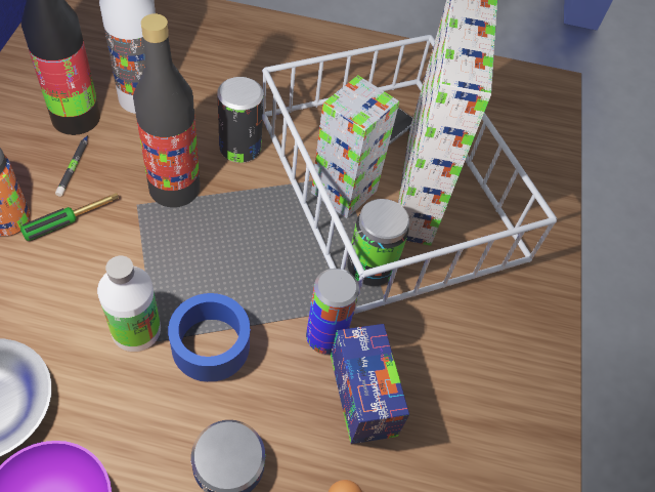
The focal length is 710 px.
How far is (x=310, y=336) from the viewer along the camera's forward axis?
0.903 metres

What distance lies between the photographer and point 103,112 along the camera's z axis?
1119mm

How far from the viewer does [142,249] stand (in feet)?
3.218

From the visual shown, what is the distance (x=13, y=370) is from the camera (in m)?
0.857

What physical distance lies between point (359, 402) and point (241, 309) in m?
0.194

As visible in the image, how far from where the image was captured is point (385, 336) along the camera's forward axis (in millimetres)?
860

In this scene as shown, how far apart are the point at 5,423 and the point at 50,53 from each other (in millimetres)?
492

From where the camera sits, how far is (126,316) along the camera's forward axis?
816 mm

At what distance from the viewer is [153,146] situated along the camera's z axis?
92.0 centimetres

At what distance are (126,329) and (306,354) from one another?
0.232 meters

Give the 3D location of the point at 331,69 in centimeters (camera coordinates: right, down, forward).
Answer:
(0.6, -30.7, 122.6)

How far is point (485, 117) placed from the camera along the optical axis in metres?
1.048

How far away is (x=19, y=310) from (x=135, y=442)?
0.801ft

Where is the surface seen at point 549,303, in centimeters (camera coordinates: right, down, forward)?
(31.0, 8.1, 100.2)

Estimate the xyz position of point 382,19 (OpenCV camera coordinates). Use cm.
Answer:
(19.6, -80.9, 253.9)

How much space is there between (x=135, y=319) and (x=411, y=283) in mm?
387

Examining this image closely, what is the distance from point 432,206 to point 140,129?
0.401 meters

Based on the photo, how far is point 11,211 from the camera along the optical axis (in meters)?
0.935
